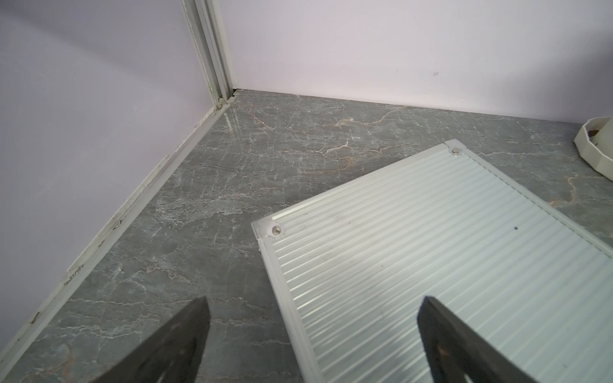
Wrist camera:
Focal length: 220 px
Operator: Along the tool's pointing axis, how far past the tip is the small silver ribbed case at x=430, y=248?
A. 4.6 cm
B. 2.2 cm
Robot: A
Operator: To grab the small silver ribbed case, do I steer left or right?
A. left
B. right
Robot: B
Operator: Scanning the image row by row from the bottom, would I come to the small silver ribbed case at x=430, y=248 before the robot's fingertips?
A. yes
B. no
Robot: B
